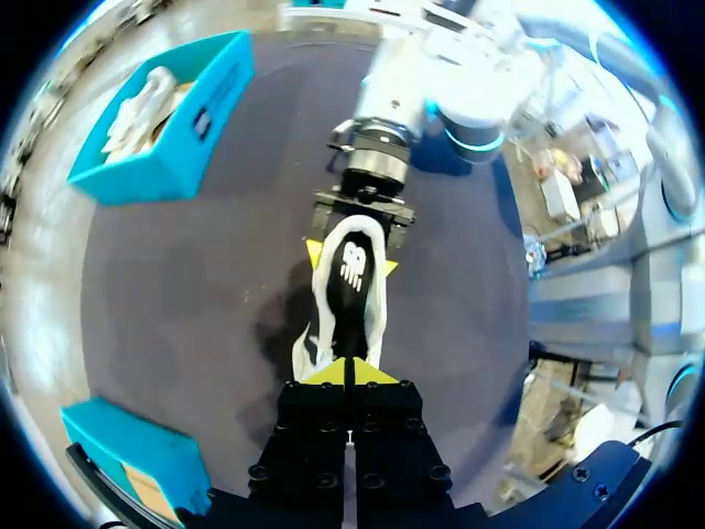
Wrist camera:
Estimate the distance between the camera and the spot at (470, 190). Looks like 40.1 centimetres.
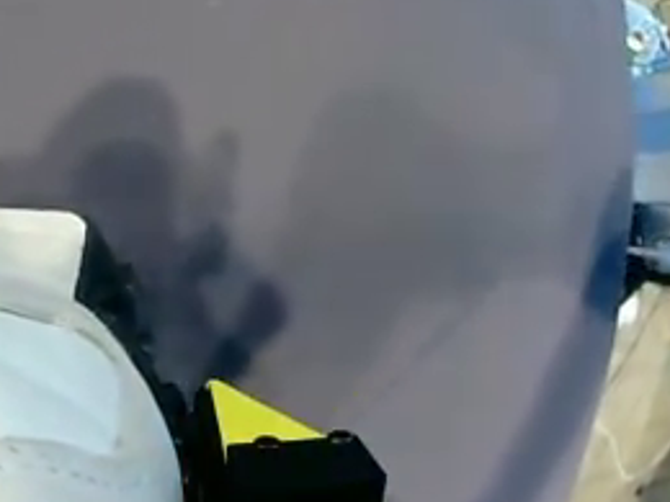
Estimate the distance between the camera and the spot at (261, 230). Looks like 40.5 centimetres.
